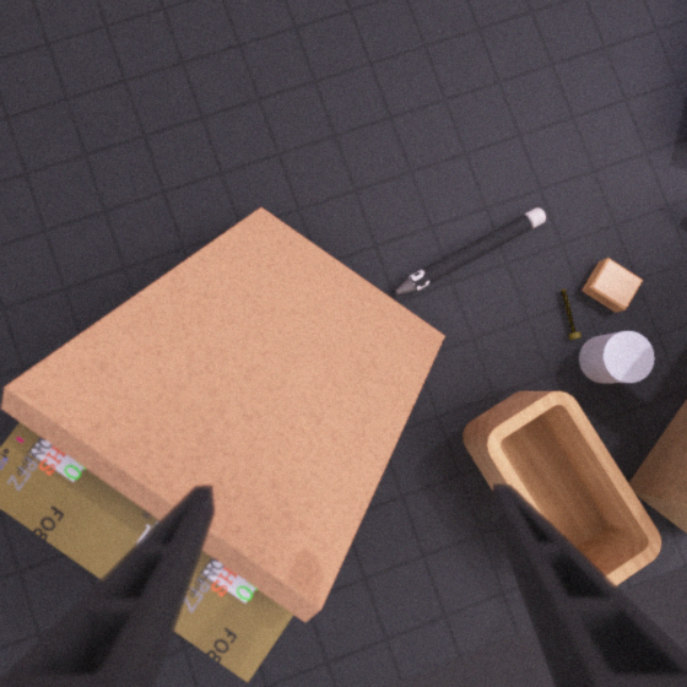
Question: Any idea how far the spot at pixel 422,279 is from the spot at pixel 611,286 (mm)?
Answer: 91 millimetres.

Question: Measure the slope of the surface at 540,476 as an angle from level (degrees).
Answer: 0°.

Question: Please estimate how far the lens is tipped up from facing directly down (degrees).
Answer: 5°.

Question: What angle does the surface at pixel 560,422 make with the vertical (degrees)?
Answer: 0°.

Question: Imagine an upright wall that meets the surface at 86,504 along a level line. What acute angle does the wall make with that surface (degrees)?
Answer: 90°.

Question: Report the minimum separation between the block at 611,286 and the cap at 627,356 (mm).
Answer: 13 millimetres.

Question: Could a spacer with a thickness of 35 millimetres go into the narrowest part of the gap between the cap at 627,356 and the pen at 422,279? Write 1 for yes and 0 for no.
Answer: 1

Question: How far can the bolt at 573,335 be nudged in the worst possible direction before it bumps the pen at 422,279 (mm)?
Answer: 33 millimetres.

